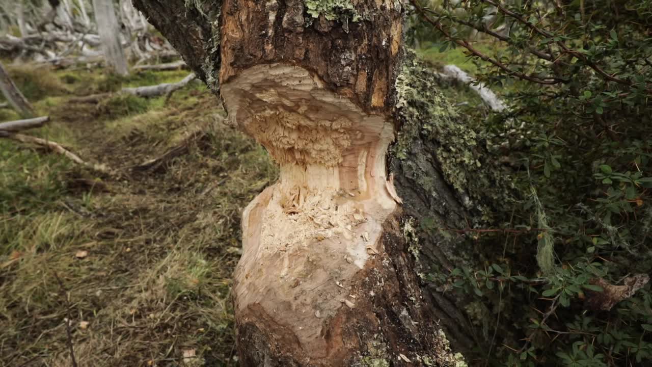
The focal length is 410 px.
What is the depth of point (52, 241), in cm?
212.4
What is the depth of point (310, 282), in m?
1.04
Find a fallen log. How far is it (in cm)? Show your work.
Pixel: (159, 88)
Endpoints: (122, 92), (195, 77)
Size in the image = sqrt((195 - 122)^2 + (92 - 77)^2) = 75 px
True size ≈ 82.9 cm
Distance from the camera = focal length * true size / size in the image = 410 * 82.9 / 75 = 453.2 cm
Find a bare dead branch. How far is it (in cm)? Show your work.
Pixel: (56, 150)
Endpoints: (0, 131), (109, 171)
Size in the image = sqrt((109 - 0)^2 + (171 - 131)^2) = 116 px
True size ≈ 86.9 cm
Distance from the camera = focal length * true size / size in the image = 410 * 86.9 / 116 = 307.1 cm
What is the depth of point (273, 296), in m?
1.05
